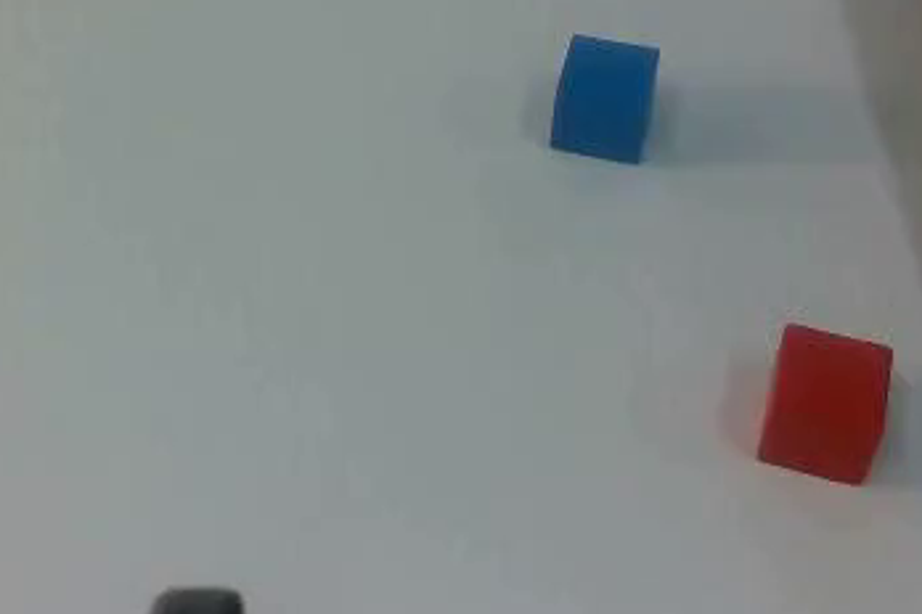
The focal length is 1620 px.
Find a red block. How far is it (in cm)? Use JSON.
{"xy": [822, 427], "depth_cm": 44.3}
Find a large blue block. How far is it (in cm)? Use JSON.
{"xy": [605, 96], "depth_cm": 52.1}
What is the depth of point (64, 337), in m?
0.496
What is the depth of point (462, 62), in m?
0.569
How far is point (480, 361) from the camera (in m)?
0.485
